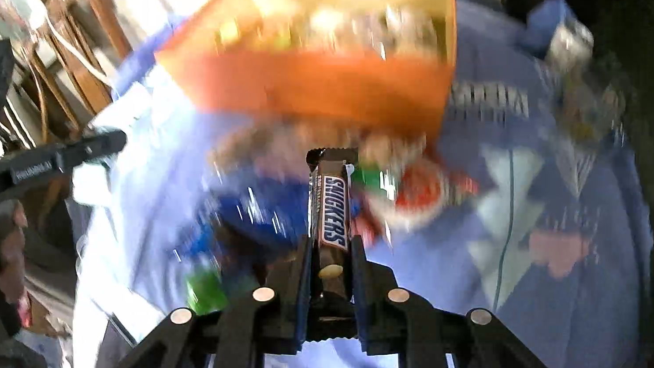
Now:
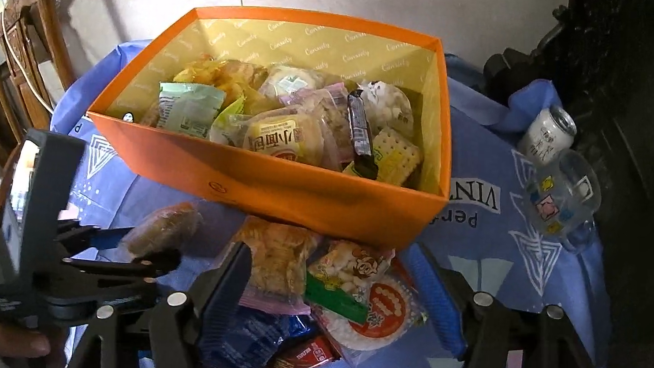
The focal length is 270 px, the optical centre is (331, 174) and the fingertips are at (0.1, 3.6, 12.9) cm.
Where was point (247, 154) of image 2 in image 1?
[292, 56]
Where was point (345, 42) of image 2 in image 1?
out of view
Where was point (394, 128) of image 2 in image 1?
[419, 43]
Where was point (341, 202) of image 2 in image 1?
[373, 89]
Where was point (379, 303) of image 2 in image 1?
[416, 182]
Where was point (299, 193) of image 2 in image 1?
[337, 86]
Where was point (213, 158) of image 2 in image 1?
[266, 66]
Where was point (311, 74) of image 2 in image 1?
[344, 12]
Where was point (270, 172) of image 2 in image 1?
[312, 68]
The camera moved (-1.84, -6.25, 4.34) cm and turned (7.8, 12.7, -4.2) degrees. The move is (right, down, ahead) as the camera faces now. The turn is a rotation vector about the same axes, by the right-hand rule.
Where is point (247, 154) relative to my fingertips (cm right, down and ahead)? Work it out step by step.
In image 1: (292, 56)
Lens distortion: too large to triangulate
Depth: about 16.3 cm
Right of the camera: about -5.3 cm
Down from the camera: about -1.2 cm
Offset = (right, down, depth) - fingertips = (-5.3, -1.2, 16.3) - (0.1, 3.6, 12.9) = (-5.4, -4.8, 3.4) cm
Between the fingers? no
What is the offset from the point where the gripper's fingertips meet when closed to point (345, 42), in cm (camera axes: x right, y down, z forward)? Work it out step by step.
In image 1: out of view, so can't triangulate
Depth: about 30.4 cm
Right of the camera: about 1.7 cm
Down from the camera: about -16.2 cm
Offset = (right, down, depth) - fingertips = (1.7, -16.2, 30.4) - (0.1, 3.6, 12.9) = (1.6, -19.8, 17.5) cm
Between the fingers? no
